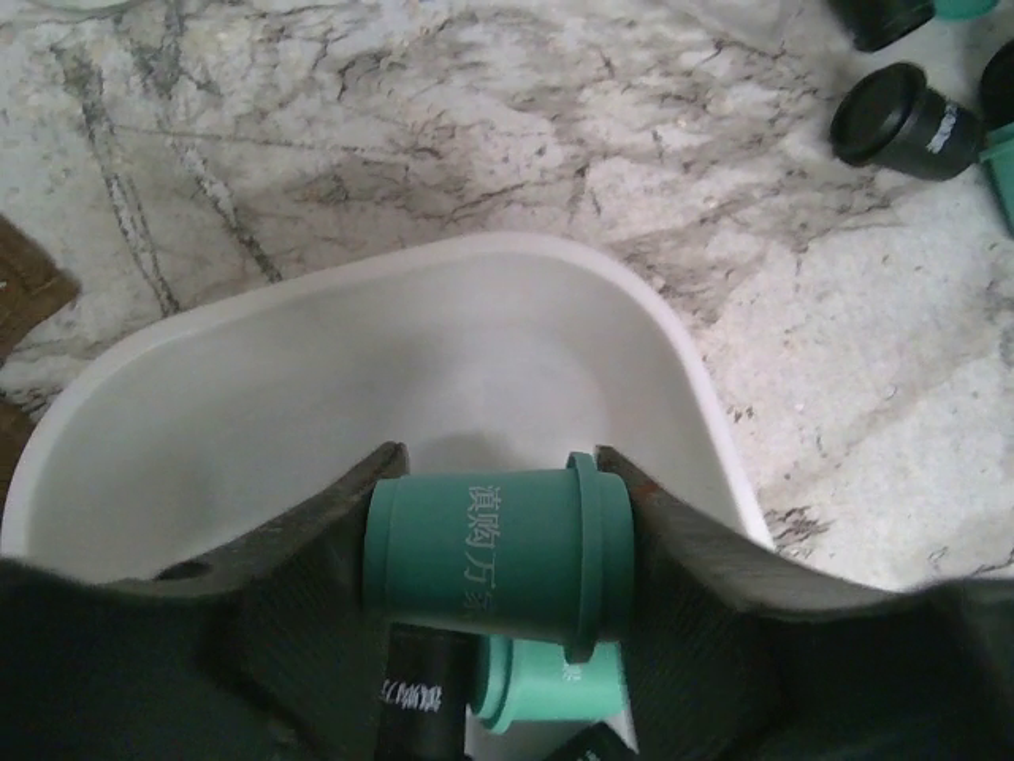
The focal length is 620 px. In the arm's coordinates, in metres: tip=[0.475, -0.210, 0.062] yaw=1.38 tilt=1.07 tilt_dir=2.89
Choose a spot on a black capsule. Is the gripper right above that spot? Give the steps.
Black capsule: at (420, 698)
Going straight down, the gripper lands at: (468, 468)
Offset right in the image ≈ -0.014 m
Offset up in the image ≈ -0.062 m
Image right, in the arm's axes = (cos(yaw), sin(yaw)) = (cos(1.38), sin(1.38)) = (0.190, 0.982)
Image up, in the arm's axes = (-sin(yaw), cos(yaw)) = (-0.982, 0.190)
Move = offset right × image right + offset up × image up = -0.014 × (0.190, 0.982) + (-0.062) × (-0.982, 0.190) = (0.058, -0.026) m
Target = tip + move = (0.475, -0.210) + (0.058, -0.026) = (0.533, -0.236) m
Length of the move = √(0.058² + (-0.026)²) = 0.064 m
Lined up (within 0.02 m)? 0.064 ≥ 0.02, so no
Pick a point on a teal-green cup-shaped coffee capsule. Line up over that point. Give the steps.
Teal-green cup-shaped coffee capsule: at (476, 547)
Going straight down, the gripper lands at: (468, 468)
Offset right in the image ≈ -0.004 m
Offset up in the image ≈ -0.018 m
Image right, in the arm's axes = (cos(yaw), sin(yaw)) = (cos(1.38), sin(1.38)) = (0.190, 0.982)
Image up, in the arm's axes = (-sin(yaw), cos(yaw)) = (-0.982, 0.190)
Move = offset right × image right + offset up × image up = -0.004 × (0.190, 0.982) + (-0.018) × (-0.982, 0.190) = (0.017, -0.007) m
Target = tip + move = (0.475, -0.210) + (0.017, -0.007) = (0.492, -0.217) m
Length of the move = √(0.017² + (-0.007)²) = 0.018 m
Lined up before the move (within 0.02 m)? 0.018 < 0.02, so yes
